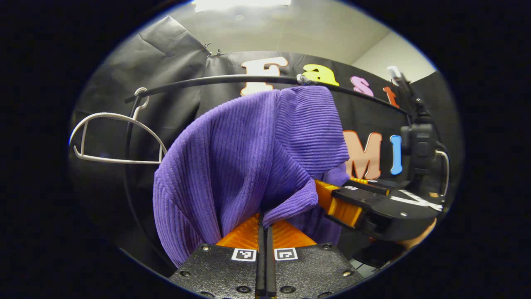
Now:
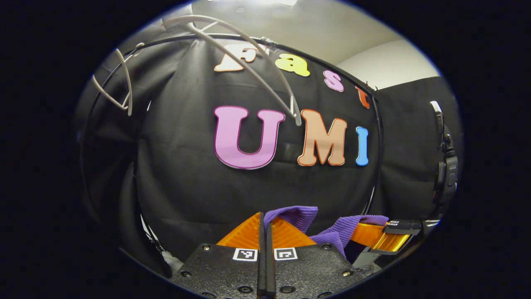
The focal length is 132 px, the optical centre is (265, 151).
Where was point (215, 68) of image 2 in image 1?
[242, 92]
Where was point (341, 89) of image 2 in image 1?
[371, 95]
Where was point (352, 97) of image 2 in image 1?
[383, 103]
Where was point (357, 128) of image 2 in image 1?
[391, 138]
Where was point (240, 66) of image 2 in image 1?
[267, 87]
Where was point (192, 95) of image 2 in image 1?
hidden
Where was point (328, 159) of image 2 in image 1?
[365, 175]
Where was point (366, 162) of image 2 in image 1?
[400, 170]
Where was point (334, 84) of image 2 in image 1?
[364, 92]
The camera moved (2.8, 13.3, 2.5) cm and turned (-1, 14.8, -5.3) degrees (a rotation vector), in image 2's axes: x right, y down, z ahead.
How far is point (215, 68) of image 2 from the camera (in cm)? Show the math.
Match in image 1: (242, 92)
Lens distortion: too large to triangulate
Estimated depth ~ 54.0 cm
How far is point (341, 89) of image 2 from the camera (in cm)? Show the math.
Match in image 1: (371, 95)
Lens distortion: too large to triangulate
Estimated depth ~ 74.4 cm
